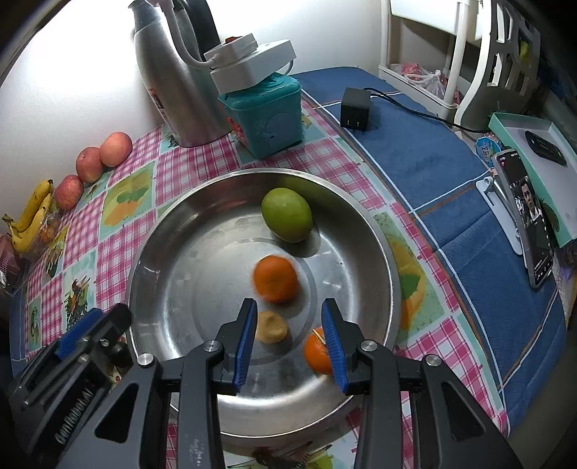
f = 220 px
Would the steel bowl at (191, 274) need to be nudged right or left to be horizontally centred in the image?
right
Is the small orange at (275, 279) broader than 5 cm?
no
